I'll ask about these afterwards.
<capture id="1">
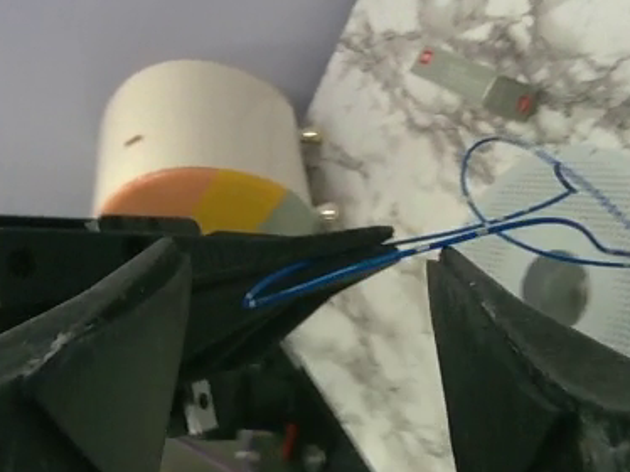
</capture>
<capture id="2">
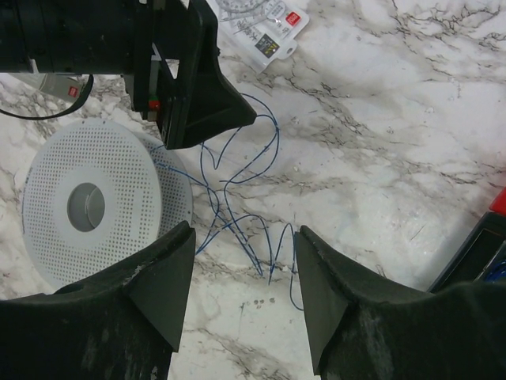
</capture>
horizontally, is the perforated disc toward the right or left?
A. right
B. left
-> B. left
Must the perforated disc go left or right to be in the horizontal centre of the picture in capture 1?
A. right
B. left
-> B. left
